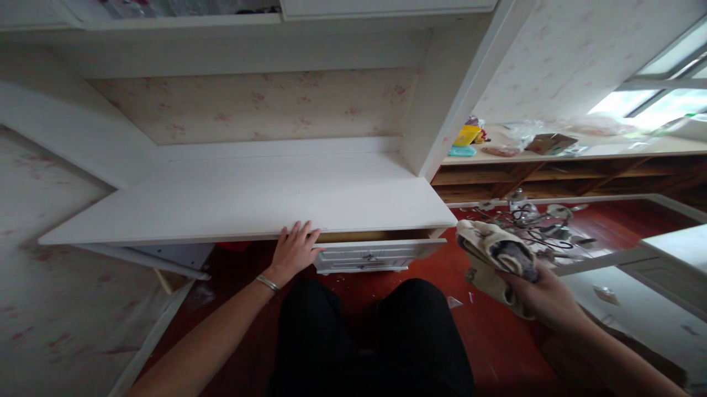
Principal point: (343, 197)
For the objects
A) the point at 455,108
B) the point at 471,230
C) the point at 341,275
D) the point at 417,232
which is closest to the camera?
the point at 471,230

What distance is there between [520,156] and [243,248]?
2.102 metres

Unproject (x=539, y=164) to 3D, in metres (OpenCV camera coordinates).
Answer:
(1.406, -0.316, 1.229)

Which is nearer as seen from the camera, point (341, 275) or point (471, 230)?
point (471, 230)

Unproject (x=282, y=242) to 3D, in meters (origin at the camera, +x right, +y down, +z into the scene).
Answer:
(-0.153, 0.147, 0.426)

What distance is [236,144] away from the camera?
0.838 meters

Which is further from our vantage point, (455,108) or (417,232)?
(417,232)

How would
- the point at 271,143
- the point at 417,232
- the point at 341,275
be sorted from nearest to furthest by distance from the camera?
the point at 417,232 < the point at 271,143 < the point at 341,275

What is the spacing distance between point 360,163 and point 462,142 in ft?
2.543

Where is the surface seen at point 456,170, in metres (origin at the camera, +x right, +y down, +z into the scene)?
(0.785, -0.252, 1.190)

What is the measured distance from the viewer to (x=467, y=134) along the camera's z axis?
3.384 feet

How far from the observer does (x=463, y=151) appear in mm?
1074

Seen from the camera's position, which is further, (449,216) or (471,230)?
(449,216)

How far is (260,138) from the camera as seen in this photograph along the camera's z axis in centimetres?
82.3

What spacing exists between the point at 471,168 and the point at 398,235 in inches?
40.55

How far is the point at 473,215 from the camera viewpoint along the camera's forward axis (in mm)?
1464

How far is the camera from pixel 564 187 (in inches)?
61.07

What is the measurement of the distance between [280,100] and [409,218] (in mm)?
762

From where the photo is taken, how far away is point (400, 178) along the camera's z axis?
698 millimetres

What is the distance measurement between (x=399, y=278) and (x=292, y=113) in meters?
1.377

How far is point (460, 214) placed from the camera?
5.015 feet

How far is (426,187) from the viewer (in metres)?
0.636

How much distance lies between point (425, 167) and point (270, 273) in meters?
0.643
